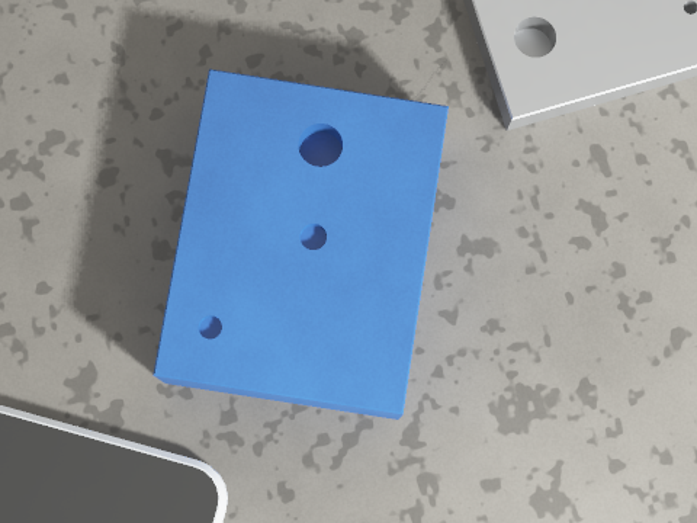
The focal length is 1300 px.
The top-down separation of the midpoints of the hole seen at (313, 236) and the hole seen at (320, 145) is 1.0 inches.
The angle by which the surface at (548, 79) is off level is 0°.
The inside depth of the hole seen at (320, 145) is 0.3 inches.
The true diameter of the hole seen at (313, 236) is 0.3 inches.
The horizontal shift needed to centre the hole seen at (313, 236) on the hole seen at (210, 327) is 1.4 inches.
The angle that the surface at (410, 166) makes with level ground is 0°.
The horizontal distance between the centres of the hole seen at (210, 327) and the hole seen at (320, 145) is 2.3 inches.
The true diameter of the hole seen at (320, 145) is 0.5 inches.
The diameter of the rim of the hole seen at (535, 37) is 0.5 inches.
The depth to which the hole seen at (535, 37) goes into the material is 0.4 inches.
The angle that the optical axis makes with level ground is 80°.
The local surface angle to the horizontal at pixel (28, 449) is 0°.
